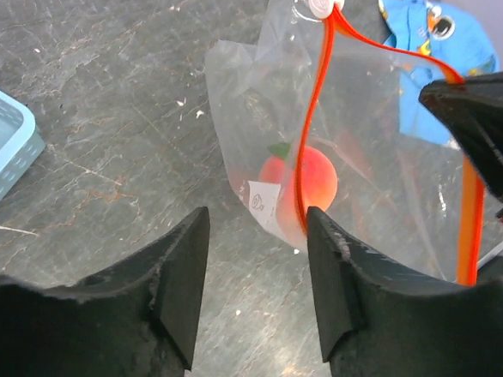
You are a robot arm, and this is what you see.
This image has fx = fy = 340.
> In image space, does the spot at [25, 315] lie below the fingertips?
Yes.
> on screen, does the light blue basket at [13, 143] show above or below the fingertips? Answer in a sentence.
The light blue basket at [13, 143] appears above the fingertips in the image.
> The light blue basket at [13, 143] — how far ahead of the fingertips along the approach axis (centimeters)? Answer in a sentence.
For the fingertips to be even with the light blue basket at [13, 143], the arm must advance 10.3 centimeters.
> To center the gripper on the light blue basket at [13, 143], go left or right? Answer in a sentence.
Compared with the jaws, the light blue basket at [13, 143] is off to the left.
